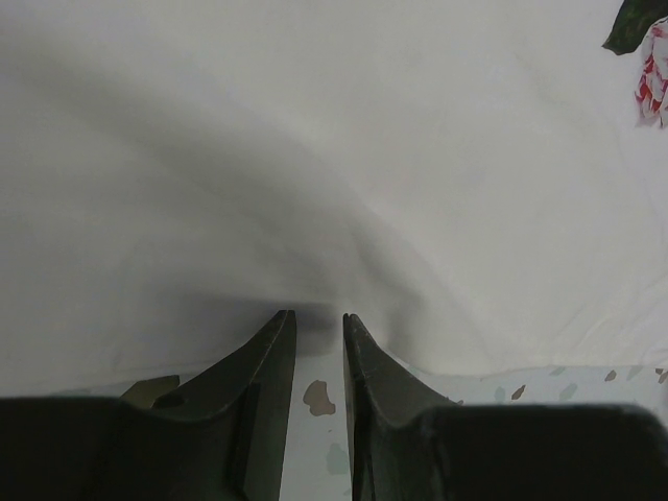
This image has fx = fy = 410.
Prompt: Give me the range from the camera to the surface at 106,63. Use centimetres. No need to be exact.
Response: 11

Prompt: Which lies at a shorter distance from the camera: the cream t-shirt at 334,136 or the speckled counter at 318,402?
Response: cream t-shirt

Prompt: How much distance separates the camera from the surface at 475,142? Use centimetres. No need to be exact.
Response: 17

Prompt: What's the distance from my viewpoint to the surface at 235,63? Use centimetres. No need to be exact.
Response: 12

